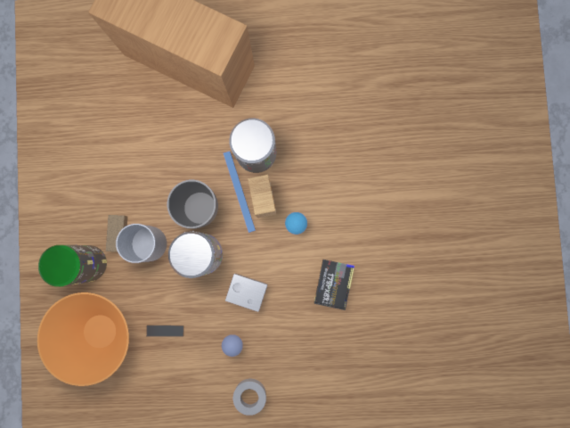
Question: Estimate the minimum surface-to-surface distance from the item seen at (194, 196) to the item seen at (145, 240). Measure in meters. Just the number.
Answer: 0.040

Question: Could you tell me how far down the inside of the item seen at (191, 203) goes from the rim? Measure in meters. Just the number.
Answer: 0.080

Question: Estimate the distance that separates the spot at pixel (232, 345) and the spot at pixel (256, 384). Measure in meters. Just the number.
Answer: 0.083

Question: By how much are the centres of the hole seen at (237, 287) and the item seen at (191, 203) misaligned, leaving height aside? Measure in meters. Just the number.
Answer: 0.158

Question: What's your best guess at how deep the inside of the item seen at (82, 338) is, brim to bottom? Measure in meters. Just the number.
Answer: 0.072

